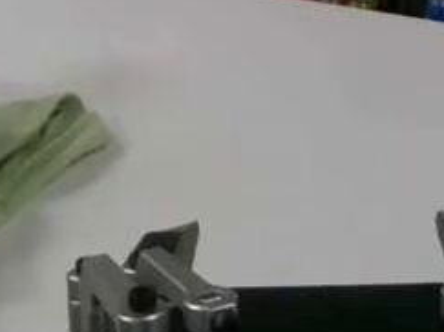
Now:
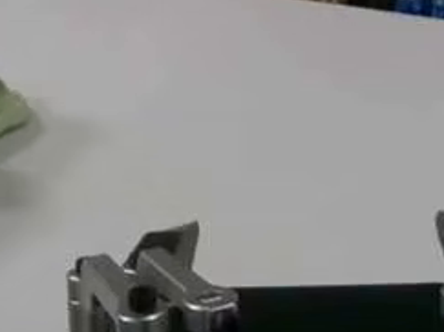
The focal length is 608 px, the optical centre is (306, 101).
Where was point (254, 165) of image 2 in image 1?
[283, 176]
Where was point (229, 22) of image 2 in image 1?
[259, 27]
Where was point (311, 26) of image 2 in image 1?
[343, 32]
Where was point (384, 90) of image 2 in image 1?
[419, 101]
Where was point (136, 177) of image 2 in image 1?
[161, 186]
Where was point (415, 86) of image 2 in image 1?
out of view
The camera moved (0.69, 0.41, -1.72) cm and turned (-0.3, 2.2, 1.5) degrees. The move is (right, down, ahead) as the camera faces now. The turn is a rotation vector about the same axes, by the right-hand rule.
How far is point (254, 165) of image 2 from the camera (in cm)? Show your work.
Match in image 1: (283, 176)
Lens distortion: small
With the camera's turn undone = (283, 176) rotated by (0.3, -2.2, -1.5) degrees = (262, 174)
Parallax in y = 174 - 165 = 9 px, too small to triangulate
Depth by eye: about 43.8 cm
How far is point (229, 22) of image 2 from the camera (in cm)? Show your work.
Match in image 1: (259, 27)
Lens distortion: small
With the camera's turn undone = (259, 27) rotated by (0.3, -2.2, -1.5) degrees = (233, 25)
Parallax in x = 233 - 229 = 4 px, too small to triangulate
Depth by eye: about 63.0 cm
